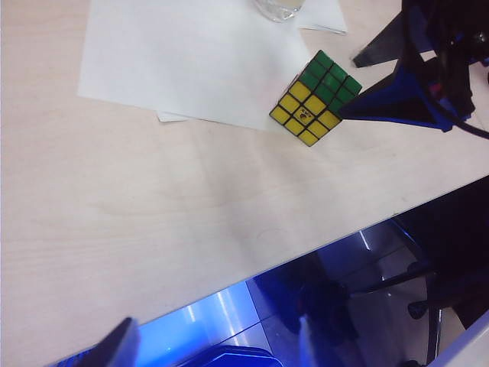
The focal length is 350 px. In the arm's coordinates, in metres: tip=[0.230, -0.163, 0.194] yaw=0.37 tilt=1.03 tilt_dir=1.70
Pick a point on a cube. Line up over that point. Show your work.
Cube: pixel (315, 108)
Spot straight below the gripper: (138, 345)
Offset right in the picture ≈ 0.122 m
Offset up in the picture ≈ 0.206 m
Picture right, in the arm's axes = (cos(yaw), sin(yaw)) = (cos(0.37), sin(0.37)) = (0.932, 0.362)
Picture up, in the arm's axes = (-sin(yaw), cos(yaw)) = (-0.362, 0.932)
Move = offset right × picture right + offset up × picture up = 0.122 × (0.932, 0.362) + 0.206 × (-0.362, 0.932) = (0.039, 0.236) m
Goal = tip + move = (0.230, -0.163) + (0.039, 0.236) = (0.269, 0.073) m
Distance to move = √(0.039² + 0.236²) = 0.239 m
Lined up already (within 0.02 m)? 0.239 ≥ 0.02, so no
